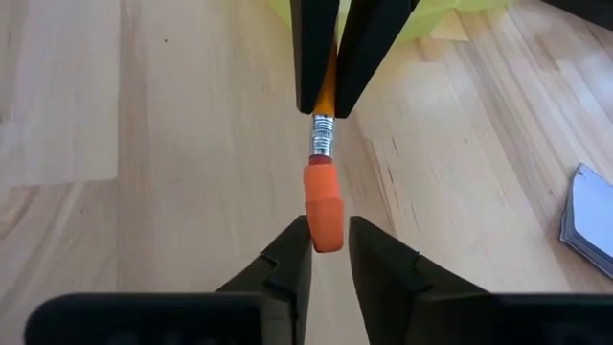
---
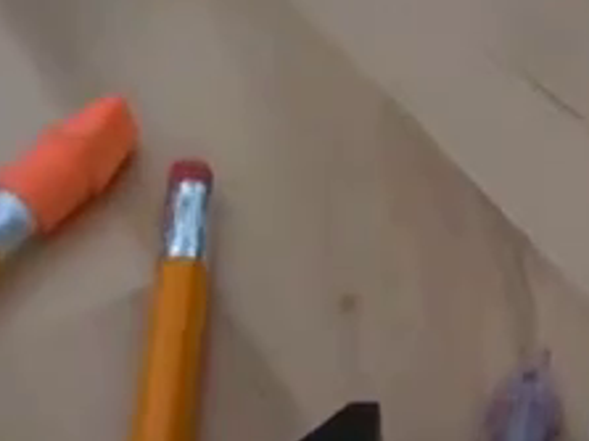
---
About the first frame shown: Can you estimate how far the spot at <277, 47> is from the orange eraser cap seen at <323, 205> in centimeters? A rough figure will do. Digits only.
15
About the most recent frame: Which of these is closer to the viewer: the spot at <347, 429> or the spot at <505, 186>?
spot at <347, 429>
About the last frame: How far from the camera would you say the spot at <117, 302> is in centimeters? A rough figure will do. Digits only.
13
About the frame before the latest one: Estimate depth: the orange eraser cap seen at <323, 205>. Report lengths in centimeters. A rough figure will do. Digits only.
9
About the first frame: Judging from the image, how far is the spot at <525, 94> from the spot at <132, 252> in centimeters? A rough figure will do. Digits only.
31
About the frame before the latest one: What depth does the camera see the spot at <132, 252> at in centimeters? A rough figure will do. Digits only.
14
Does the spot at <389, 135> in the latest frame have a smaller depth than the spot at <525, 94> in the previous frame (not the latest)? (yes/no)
yes
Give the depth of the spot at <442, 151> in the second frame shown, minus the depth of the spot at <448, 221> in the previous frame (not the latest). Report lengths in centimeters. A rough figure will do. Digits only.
-4
